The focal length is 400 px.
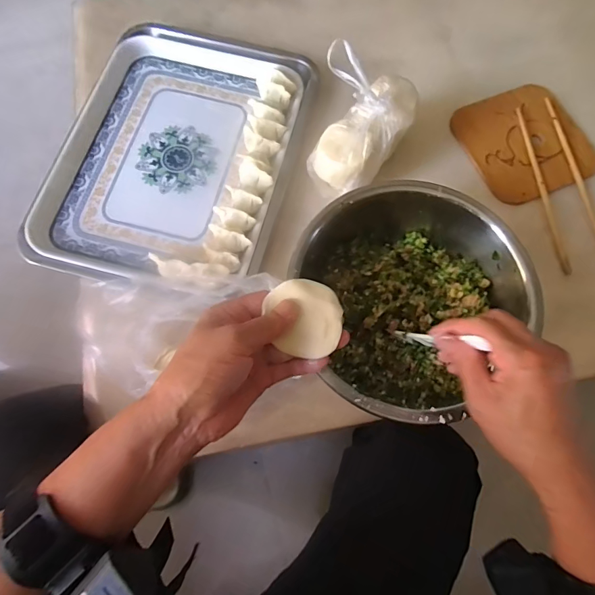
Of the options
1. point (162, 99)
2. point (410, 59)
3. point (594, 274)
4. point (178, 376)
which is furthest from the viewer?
point (410, 59)

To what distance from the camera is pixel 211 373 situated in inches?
10.03

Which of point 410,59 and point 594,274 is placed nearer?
point 594,274

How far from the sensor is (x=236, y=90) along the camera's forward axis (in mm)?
562

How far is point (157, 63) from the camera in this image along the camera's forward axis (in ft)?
1.865

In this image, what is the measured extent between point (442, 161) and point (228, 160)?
0.283 meters

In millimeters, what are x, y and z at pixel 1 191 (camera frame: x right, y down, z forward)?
(-988, -355, 1341)

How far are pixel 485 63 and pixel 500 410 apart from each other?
567 mm

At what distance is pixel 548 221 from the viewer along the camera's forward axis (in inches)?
19.96

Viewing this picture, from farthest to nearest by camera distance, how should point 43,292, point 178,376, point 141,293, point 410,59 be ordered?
point 43,292, point 410,59, point 141,293, point 178,376

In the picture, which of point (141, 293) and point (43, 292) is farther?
point (43, 292)

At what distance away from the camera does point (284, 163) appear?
510 millimetres

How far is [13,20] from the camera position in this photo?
1.252 m

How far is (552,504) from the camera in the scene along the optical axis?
253mm

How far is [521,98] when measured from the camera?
1.839 feet

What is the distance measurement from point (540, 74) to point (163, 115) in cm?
56.1

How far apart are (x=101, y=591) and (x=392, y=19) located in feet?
2.446

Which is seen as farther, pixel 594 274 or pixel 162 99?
pixel 162 99

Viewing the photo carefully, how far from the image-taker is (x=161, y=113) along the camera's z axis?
1.767 ft

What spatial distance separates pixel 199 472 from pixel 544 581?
0.646 metres

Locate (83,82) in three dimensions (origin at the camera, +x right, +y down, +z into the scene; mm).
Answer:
(-306, -307, 575)

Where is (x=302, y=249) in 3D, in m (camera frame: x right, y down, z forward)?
(0.005, -0.046, 0.380)

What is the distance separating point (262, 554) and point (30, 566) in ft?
2.050
